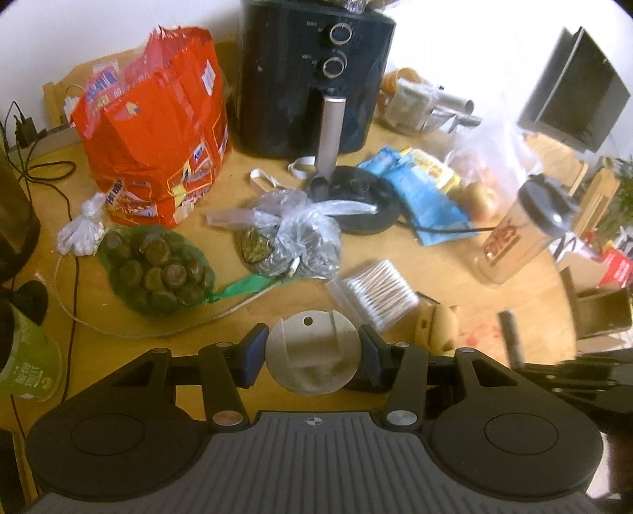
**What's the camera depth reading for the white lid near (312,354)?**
The white lid near (312,354) sits 13.9 centimetres from the camera.

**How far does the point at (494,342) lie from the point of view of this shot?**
The range from the camera to the point at (494,342) is 36.7 centimetres.

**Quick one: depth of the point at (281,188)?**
The photo places the point at (281,188) at a depth of 46.3 centimetres.

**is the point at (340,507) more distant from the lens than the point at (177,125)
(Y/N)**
N

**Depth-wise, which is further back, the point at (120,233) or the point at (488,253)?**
In terms of distance to the camera, between the point at (120,233) and the point at (488,253) the larger belongs to the point at (488,253).

